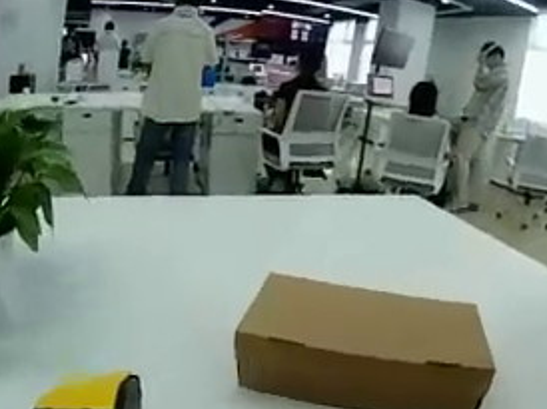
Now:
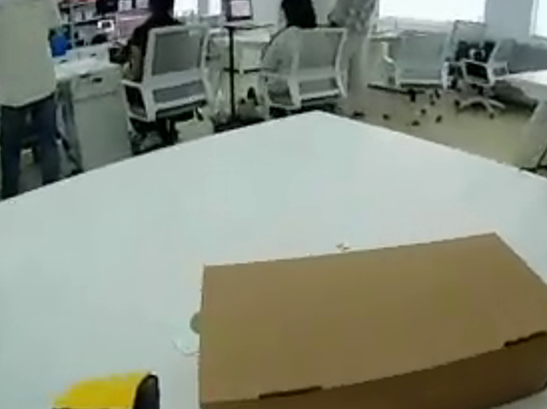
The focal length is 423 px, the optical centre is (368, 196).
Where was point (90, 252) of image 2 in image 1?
[200, 250]
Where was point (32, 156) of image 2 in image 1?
[164, 168]
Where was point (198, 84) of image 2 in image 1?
[329, 147]
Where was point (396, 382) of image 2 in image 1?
[350, 359]
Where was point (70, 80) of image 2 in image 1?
[214, 114]
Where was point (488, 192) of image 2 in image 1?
[519, 287]
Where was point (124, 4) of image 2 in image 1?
[276, 58]
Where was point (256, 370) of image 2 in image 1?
[274, 326]
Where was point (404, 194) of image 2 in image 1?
[448, 273]
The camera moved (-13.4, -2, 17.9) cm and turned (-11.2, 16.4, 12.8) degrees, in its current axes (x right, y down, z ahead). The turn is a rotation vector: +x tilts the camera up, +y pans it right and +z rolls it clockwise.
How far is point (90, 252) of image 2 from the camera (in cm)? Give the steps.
Same point in image 1: (200, 250)
Lens distortion: too large to triangulate
Depth by eye ≈ 51.5 cm
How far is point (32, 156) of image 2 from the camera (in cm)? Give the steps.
Same point in image 1: (164, 168)
Lens distortion: too large to triangulate
Depth by eye ≈ 233.6 cm
